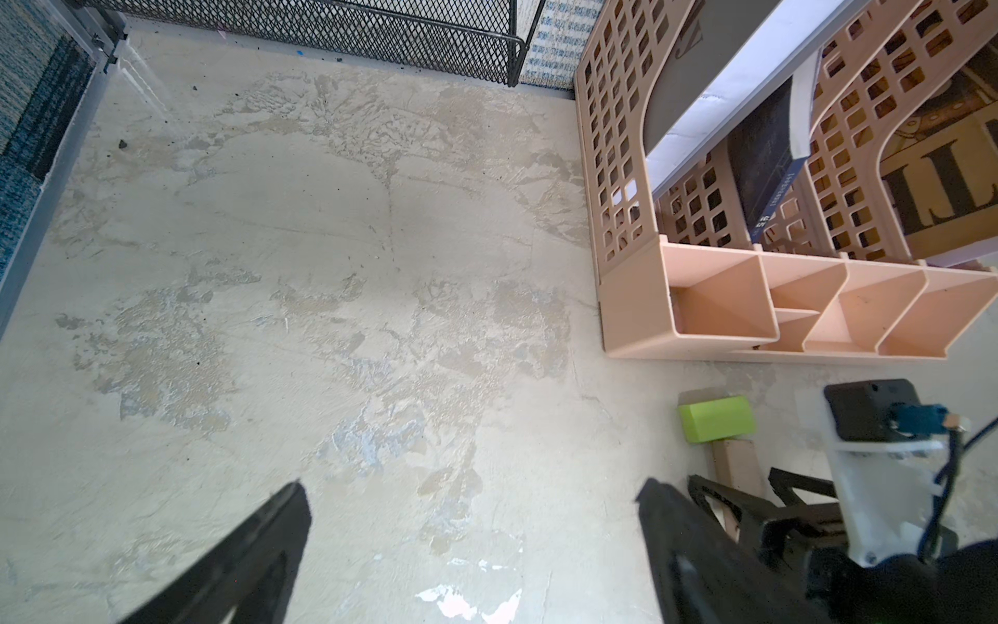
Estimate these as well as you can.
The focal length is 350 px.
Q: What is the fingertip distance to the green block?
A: approximately 0.292 metres
